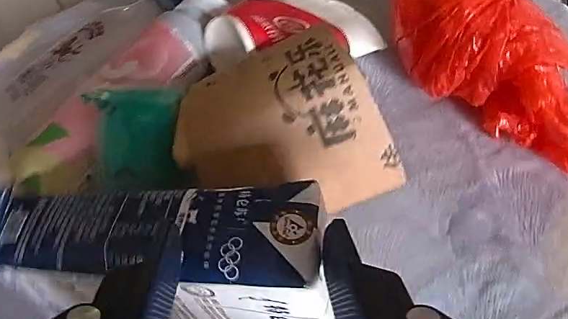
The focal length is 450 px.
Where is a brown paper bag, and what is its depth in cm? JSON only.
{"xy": [293, 112], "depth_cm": 17.0}
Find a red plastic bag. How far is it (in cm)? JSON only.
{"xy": [473, 41], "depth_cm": 16.4}
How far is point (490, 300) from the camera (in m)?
0.139
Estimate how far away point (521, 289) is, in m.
0.137
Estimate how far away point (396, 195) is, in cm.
18.3
